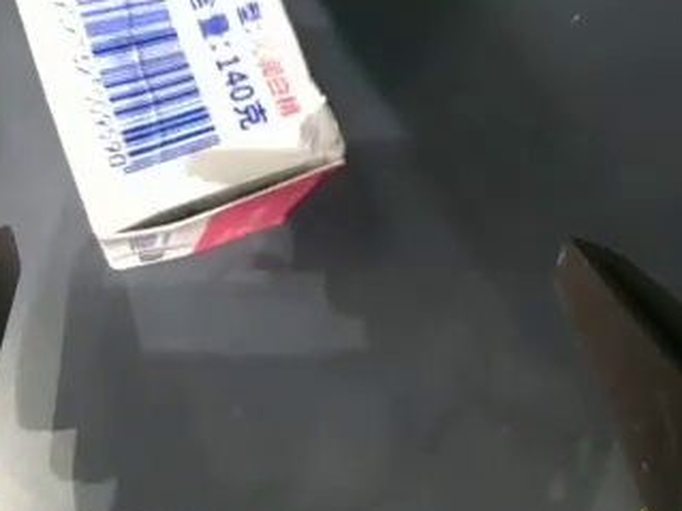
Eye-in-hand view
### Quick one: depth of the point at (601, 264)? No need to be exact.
Estimated at 12 centimeters.

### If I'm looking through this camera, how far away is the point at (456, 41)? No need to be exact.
Somewhere near 19 centimeters.

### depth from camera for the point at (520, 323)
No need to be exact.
Depth: 19 centimeters.

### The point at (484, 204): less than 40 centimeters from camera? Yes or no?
Yes.

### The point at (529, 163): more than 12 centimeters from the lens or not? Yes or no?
Yes.

